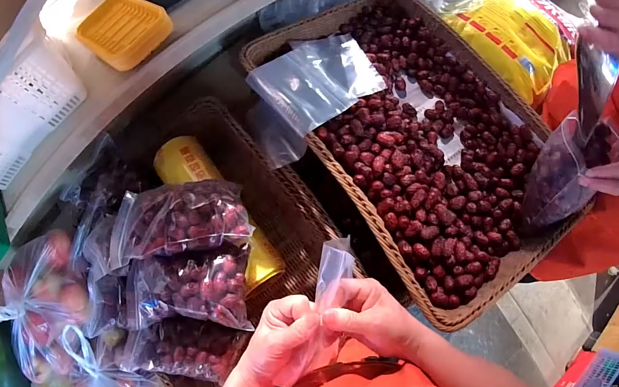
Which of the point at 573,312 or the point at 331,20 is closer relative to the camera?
the point at 331,20

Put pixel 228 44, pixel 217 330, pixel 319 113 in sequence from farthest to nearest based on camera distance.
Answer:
pixel 228 44 > pixel 319 113 > pixel 217 330

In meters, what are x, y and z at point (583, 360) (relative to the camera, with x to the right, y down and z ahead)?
(1.203, 0.631, 0.990)

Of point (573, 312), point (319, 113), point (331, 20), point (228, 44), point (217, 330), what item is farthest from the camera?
point (573, 312)

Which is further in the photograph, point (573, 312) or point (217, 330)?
point (573, 312)

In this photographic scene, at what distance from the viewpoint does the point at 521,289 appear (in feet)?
3.850

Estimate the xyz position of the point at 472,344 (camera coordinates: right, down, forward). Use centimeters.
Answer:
(64.9, 56.4, 113.9)

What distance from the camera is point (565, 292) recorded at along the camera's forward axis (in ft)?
3.845

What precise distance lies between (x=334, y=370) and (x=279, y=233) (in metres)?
0.316

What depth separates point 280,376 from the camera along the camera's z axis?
0.302 m

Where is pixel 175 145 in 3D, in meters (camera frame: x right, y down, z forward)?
(-0.233, -0.092, 0.571)

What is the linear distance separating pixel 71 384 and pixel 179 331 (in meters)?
0.277

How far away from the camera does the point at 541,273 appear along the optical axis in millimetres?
640

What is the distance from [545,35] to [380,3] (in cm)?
44.0

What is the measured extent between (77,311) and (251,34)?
2.355 feet

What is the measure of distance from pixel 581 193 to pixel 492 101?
0.278 m

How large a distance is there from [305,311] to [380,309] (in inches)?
2.90

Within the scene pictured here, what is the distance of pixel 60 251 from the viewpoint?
19.68 inches

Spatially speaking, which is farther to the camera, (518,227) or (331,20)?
(331,20)

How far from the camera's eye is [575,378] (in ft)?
3.089

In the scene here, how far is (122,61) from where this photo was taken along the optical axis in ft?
1.479

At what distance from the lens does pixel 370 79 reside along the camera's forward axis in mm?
574

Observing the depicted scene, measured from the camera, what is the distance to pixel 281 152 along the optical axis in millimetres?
591
